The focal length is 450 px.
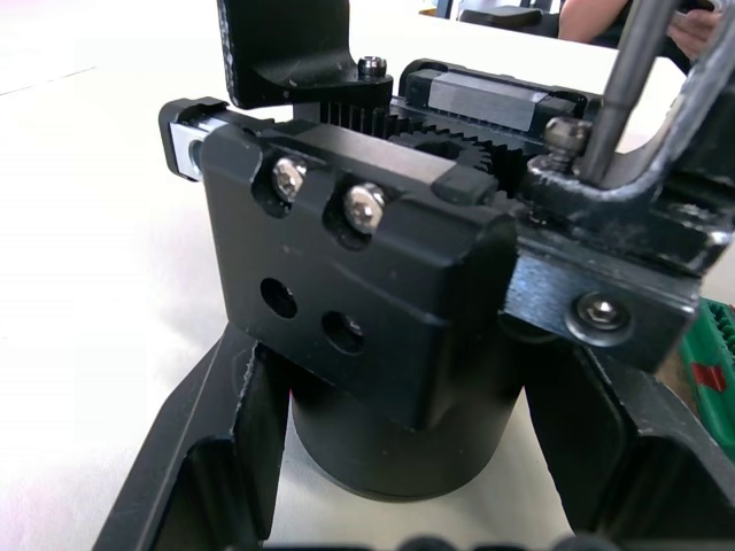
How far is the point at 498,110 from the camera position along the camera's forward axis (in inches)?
2.71

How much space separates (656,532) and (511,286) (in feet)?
0.13

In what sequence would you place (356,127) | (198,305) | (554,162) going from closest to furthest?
1. (554,162)
2. (356,127)
3. (198,305)

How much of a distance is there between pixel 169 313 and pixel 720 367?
5.34 inches

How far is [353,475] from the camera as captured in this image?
0.267 ft

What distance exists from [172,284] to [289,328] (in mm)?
78

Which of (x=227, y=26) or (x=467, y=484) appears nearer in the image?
(x=227, y=26)

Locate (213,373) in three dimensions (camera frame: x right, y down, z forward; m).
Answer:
(-0.022, 0.014, 0.063)

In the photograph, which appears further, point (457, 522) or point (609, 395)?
point (457, 522)

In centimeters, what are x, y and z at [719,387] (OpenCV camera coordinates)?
(8.1, 2.6, 10.3)

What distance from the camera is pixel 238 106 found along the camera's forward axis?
0.227 feet

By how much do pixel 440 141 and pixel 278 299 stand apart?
1.26 inches

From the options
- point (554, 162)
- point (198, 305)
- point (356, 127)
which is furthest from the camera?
point (198, 305)

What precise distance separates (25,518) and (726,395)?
0.466 ft

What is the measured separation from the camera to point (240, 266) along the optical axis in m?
0.06

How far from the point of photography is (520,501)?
0.09 meters

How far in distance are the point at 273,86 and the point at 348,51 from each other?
0.02 metres

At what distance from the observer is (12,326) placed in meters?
0.11

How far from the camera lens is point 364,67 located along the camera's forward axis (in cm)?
7.6

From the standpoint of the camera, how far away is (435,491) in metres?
0.09

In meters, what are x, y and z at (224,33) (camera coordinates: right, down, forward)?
(-0.020, -0.034, 0.063)

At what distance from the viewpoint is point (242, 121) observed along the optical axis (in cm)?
6.7
